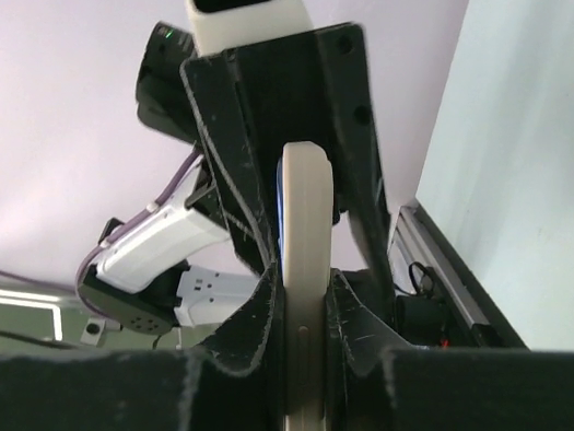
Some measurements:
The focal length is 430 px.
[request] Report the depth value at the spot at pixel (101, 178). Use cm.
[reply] 79.5 centimeters
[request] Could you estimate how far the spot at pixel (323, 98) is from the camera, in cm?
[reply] 20.1 centimeters
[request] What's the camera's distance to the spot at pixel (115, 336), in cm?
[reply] 92.4 centimeters
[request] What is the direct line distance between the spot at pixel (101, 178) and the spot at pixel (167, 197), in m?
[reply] 0.446 meters
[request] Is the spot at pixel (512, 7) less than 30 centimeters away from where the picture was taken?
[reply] no
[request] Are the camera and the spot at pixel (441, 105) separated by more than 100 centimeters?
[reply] no
